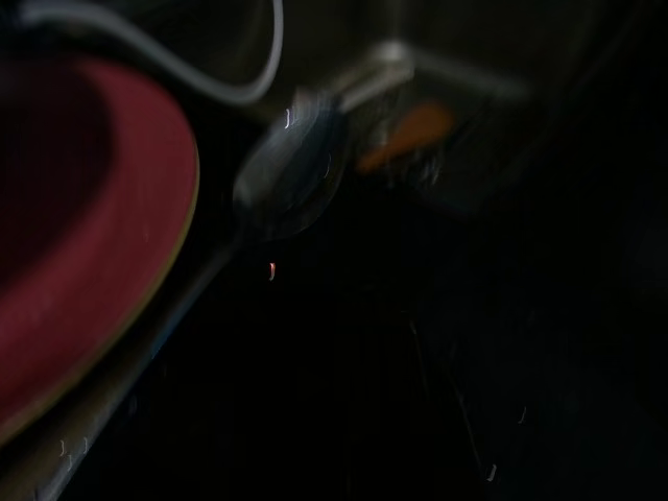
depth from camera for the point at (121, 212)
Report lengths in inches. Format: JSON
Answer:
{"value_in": 7.1}
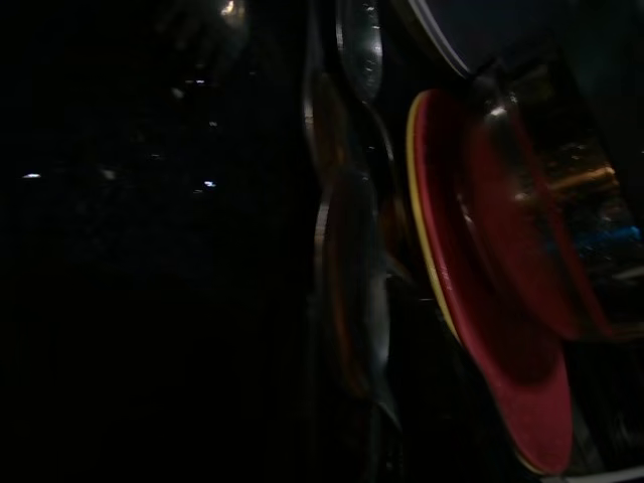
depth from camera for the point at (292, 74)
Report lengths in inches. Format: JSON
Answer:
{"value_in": 5.6}
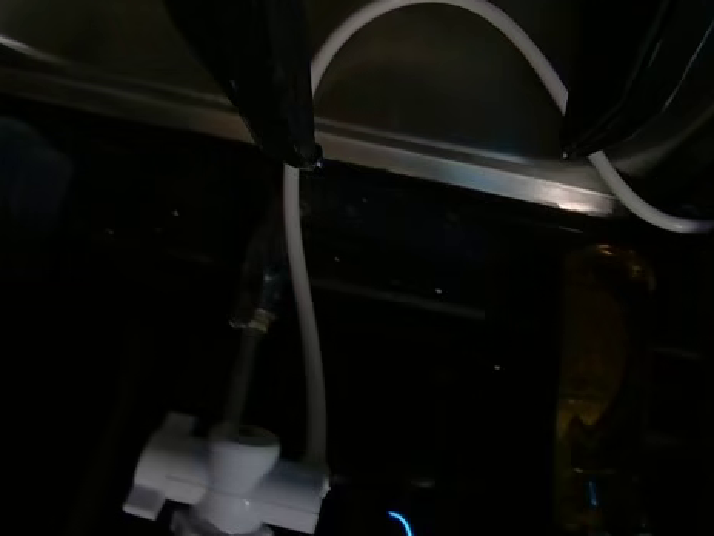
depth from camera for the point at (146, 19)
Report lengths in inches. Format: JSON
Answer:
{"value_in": 17.8}
